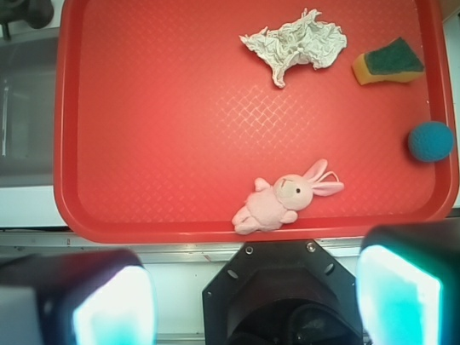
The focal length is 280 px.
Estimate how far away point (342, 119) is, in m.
0.289
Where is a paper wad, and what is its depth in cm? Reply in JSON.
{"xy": [296, 42], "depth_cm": 27.0}
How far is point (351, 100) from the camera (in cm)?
29.1
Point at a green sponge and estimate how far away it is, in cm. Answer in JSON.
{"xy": [388, 62], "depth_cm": 27.0}
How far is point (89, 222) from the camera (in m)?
0.271
